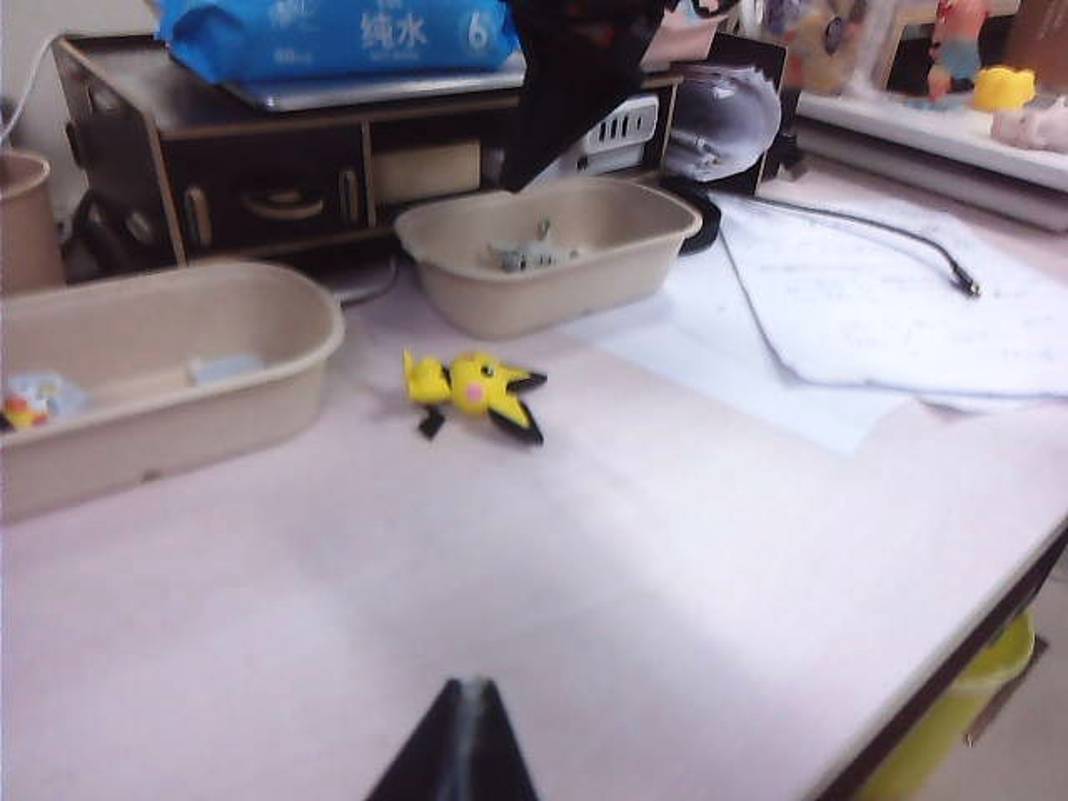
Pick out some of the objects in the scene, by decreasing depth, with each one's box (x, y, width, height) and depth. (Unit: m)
yellow trash can: [856, 611, 179, 190]; 0.878 m
yellow duck toy: [971, 67, 65, 45]; 0.734 m
pink pig figurine: [991, 97, 77, 57]; 0.641 m
beige plastic bin: [395, 177, 306, 162]; 0.523 m
white paper sheet: [716, 197, 352, 210]; 0.495 m
white paper sheet: [564, 244, 345, 208]; 0.452 m
blue wet wipes pack: [157, 0, 360, 83]; 0.382 m
beige plastic bin: [0, 262, 344, 259]; 0.361 m
yellow duck toy: [404, 349, 143, 95]; 0.353 m
beige plastic bin: [0, 150, 65, 145]; 0.350 m

